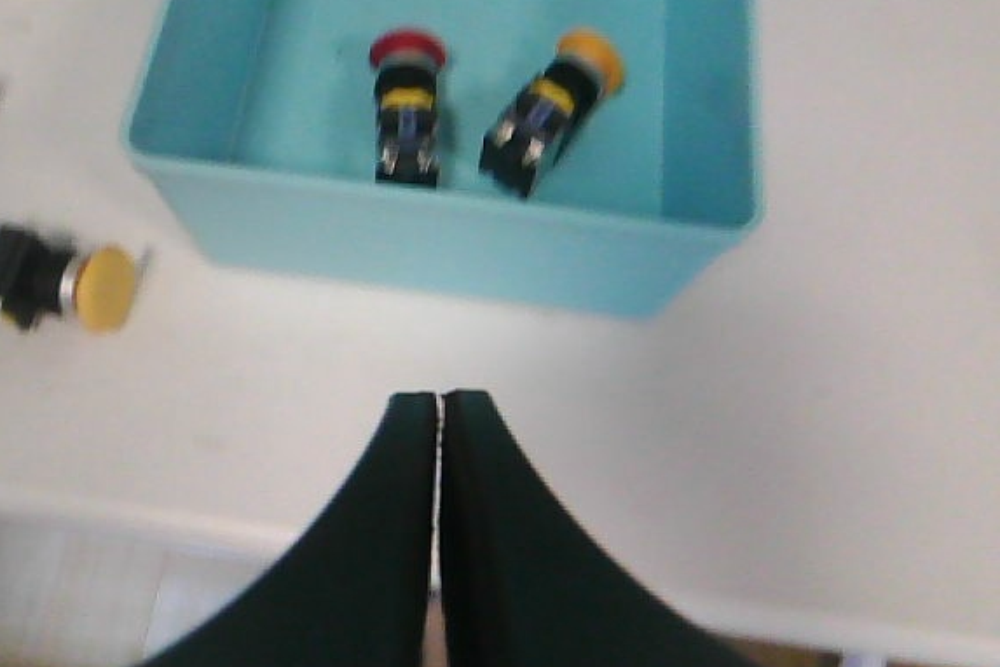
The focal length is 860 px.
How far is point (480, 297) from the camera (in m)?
0.406
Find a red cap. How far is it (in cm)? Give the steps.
Pixel: (400, 39)
Endpoints: (370, 48), (444, 48)
Apparent size = 444 - 370 = 74 px
Real size ≈ 3.7 cm
Distance = focal length · real size / apparent size = 860 · 3.7 / 74 = 43.0 cm
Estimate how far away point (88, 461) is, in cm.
37.0
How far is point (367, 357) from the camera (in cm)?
39.6
